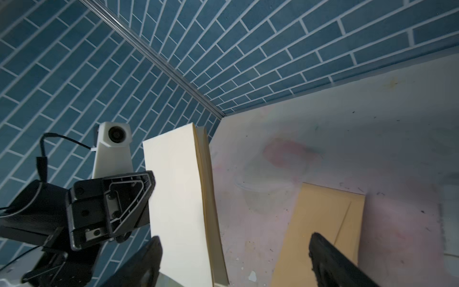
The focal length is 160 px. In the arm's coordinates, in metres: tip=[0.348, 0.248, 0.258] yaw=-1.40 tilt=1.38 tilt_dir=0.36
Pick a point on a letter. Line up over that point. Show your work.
Letter: at (174, 194)
Going straight down, the gripper lands: below the image
Gap right in the image ≈ -0.057 m
Gap up in the image ≈ 0.048 m
Image right, in the arm's axes = (cos(yaw), sin(yaw)) = (cos(-1.40), sin(-1.40)) = (0.170, -0.985)
Image up, in the arm's axes = (-sin(yaw), cos(yaw)) = (0.985, 0.170)
Move = gap right × image right + gap up × image up = -0.057 × (0.170, -0.985) + 0.048 × (0.985, 0.170) = (0.038, 0.064) m
New position = tip + move = (0.348, 0.248) + (0.038, 0.064) = (0.386, 0.312) m
Distance to move = √(0.038² + 0.064²) = 0.074 m
Already lined up (within 0.02 m)? 0.074 ≥ 0.02, so no
